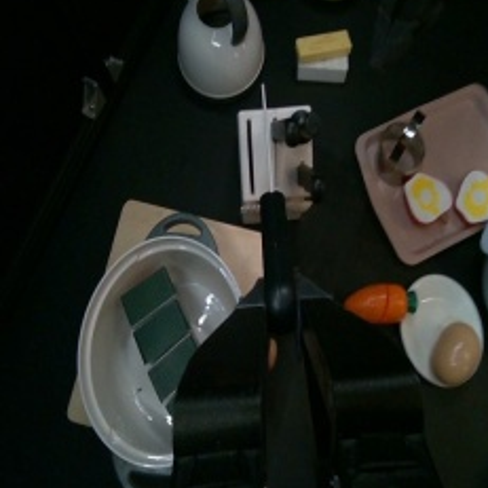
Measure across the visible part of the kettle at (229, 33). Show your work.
Real span ≈ 10.5 cm
Opposite edges: (178, 33), (260, 33)
Span in the image = 260 - 178 = 82 px
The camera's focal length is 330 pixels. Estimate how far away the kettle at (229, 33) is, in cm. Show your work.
Depth = focal length · real span / span in the image = 330 · 10.5 / 82 = 42.3 cm
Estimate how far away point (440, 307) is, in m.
0.39
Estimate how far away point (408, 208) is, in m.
0.41
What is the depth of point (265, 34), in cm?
47.8
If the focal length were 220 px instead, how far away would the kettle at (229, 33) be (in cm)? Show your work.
Depth = focal length · real span / span in the image = 220 · 10.5 / 82 = 28.2 cm
